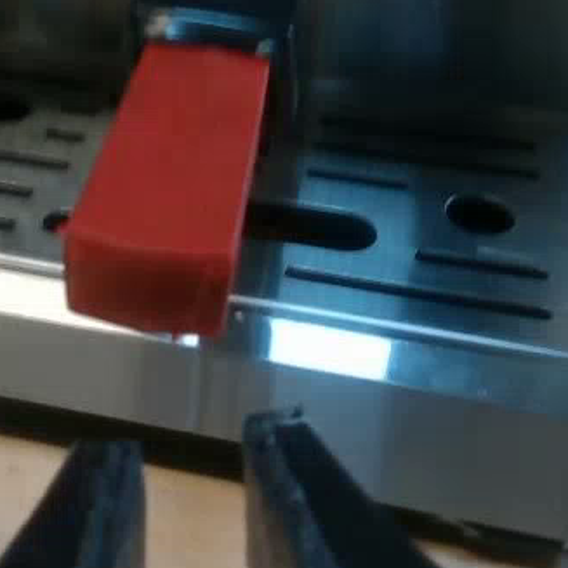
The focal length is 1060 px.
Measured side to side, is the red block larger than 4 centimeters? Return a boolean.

False

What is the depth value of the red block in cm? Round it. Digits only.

13

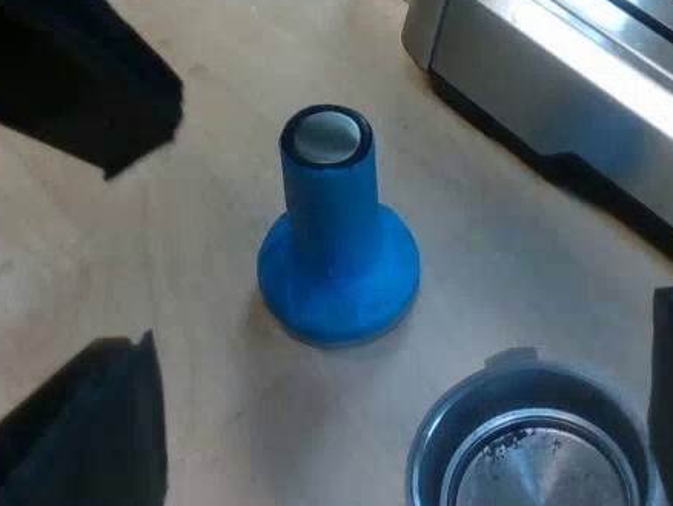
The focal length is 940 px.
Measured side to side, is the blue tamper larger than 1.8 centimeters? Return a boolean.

True

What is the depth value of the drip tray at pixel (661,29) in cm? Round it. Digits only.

29

